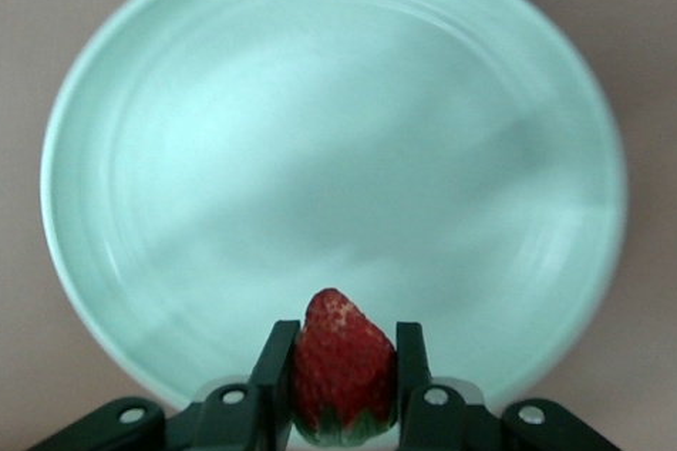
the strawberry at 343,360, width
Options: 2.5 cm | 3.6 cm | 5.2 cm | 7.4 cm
2.5 cm
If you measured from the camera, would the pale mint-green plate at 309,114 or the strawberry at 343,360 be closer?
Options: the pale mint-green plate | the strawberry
the strawberry
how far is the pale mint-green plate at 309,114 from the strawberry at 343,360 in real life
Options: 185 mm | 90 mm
90 mm
